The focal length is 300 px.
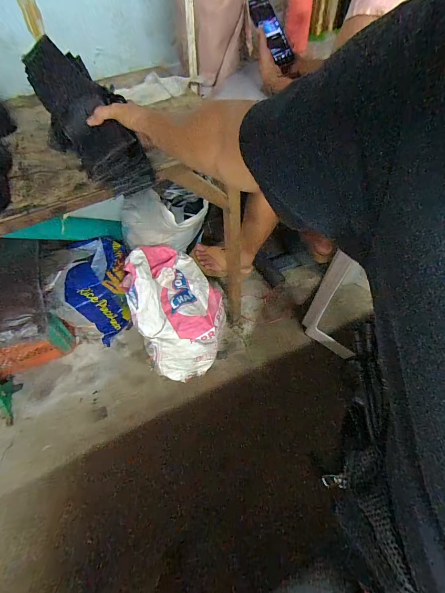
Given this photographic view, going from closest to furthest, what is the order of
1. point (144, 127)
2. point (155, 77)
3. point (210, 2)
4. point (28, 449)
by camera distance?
1. point (144, 127)
2. point (210, 2)
3. point (155, 77)
4. point (28, 449)

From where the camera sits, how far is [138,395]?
3.611 feet

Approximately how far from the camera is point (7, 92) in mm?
908

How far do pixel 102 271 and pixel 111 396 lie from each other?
1.457 ft

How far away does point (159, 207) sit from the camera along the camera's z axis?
2.976 ft

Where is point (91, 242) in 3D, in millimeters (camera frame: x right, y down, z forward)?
(-477, -199, 1102)

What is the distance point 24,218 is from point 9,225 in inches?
1.10

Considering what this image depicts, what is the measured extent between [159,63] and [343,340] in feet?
3.81

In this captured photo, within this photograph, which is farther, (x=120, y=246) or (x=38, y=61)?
(x=120, y=246)

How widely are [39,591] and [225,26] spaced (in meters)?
1.54

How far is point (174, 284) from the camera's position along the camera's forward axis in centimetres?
103.1

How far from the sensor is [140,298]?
942 mm

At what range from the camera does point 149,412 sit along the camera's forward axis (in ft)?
3.48

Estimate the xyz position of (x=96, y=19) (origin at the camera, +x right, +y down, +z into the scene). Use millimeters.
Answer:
(-371, -822, 867)

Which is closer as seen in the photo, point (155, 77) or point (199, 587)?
point (199, 587)

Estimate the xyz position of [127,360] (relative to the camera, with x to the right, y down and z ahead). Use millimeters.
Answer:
(-362, 243, 1175)

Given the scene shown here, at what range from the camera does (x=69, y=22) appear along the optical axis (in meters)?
0.85

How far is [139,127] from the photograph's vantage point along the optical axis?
0.49 m

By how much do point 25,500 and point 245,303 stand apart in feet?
3.13

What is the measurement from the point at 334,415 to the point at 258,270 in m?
0.69

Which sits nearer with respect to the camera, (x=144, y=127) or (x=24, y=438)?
(x=144, y=127)

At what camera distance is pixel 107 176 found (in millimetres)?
519

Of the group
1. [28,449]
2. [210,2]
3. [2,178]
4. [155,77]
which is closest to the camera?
[2,178]
